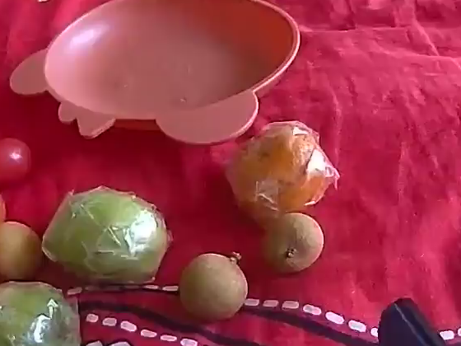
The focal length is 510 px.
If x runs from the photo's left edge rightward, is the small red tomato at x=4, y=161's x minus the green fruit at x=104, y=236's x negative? yes
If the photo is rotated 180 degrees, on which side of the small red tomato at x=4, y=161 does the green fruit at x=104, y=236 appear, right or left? left
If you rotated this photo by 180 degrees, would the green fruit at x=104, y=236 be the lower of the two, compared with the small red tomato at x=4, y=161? no
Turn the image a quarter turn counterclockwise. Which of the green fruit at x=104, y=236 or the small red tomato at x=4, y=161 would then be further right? the green fruit
